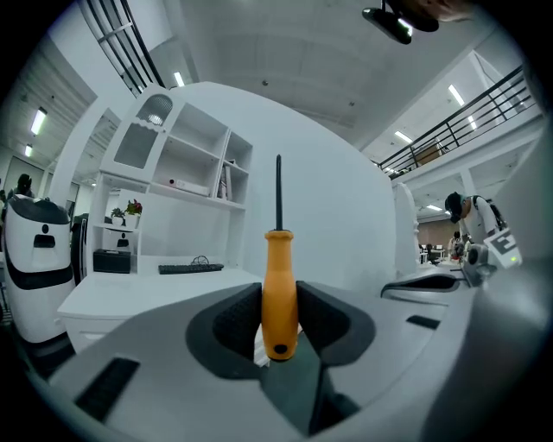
Depth comparison between the point at column 284, row 162 and the point at column 225, row 154: which is farther? -> point at column 284, row 162
Depth comparison between the point at column 301, row 135 and the point at column 179, row 210: which is farther? -> point at column 301, row 135
Depth comparison between the point at column 260, row 197 and the point at column 241, row 221: which is farther? -> point at column 260, row 197
How far back from the lens is the point at column 287, row 225 in feet? Round it. Just the number. -> 4
How much distance lies between the point at column 225, row 154 and the point at column 287, row 225, point to point in feet? Round it. Just the number. -> 3
